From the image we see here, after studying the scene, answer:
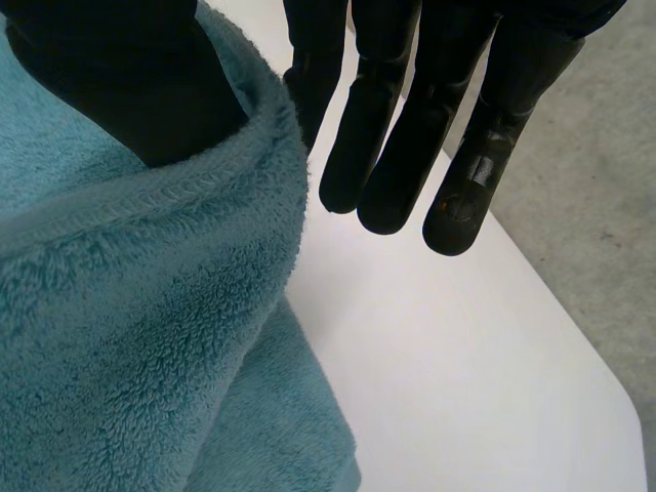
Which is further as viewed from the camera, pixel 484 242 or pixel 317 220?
pixel 484 242

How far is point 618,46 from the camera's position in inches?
19.66

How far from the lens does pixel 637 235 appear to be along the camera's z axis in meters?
0.540

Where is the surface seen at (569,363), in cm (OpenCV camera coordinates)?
(33.2, 16.4, 54.3)

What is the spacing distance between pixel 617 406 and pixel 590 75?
452mm

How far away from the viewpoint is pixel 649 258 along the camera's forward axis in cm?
54.0

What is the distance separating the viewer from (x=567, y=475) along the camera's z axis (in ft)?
1.410

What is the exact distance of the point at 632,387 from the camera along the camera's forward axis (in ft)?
1.939

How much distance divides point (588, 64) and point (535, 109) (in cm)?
7.8

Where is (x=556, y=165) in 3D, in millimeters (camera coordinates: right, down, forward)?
(330, -110, 572)

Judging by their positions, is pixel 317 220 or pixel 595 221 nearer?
pixel 317 220

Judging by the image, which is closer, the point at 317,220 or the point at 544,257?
the point at 317,220

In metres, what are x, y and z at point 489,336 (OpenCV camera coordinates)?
(0.194, 0.111, 0.473)

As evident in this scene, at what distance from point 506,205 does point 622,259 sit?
0.169 meters

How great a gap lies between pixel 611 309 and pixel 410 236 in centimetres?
34.9

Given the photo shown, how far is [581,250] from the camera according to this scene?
58.2cm

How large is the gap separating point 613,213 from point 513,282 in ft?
0.536

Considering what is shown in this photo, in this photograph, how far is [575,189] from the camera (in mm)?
567

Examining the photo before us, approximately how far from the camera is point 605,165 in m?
0.539

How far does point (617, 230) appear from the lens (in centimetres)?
55.2

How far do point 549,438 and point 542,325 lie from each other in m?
0.164
